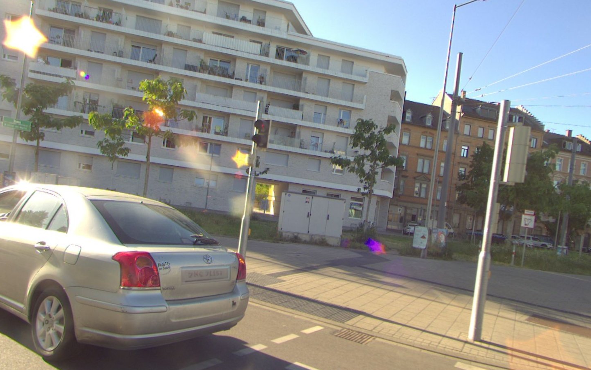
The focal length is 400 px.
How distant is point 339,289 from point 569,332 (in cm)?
427

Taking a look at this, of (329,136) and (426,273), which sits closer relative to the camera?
(426,273)

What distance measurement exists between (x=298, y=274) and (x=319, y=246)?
20.3 ft

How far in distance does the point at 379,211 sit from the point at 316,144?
12277 mm

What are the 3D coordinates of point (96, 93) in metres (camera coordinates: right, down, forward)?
(-18.77, -8.26, 38.45)

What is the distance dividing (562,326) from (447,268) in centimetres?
685

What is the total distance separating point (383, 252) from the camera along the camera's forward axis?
693 inches

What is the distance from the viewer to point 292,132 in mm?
43662

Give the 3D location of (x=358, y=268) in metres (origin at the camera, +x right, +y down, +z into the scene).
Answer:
(1.82, 2.30, 11.50)

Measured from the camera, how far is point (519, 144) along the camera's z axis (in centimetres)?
604

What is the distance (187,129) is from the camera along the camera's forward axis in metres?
40.2

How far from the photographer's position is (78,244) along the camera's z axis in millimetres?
3463

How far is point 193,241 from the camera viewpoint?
12.4 ft

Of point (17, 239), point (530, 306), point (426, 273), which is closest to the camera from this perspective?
point (17, 239)

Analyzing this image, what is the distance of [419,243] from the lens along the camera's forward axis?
661 inches

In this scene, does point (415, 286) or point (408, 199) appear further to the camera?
point (408, 199)

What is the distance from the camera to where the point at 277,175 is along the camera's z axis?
42.1 m

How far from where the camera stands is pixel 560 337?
6.87m

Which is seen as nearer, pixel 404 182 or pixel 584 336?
pixel 584 336

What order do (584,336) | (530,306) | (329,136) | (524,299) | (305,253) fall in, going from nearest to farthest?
(584,336), (530,306), (524,299), (305,253), (329,136)

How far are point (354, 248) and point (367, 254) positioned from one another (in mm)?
1135

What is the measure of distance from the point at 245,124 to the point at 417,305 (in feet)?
117

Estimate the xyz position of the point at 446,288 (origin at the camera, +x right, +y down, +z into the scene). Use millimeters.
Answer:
(3817, 2515, 10153)
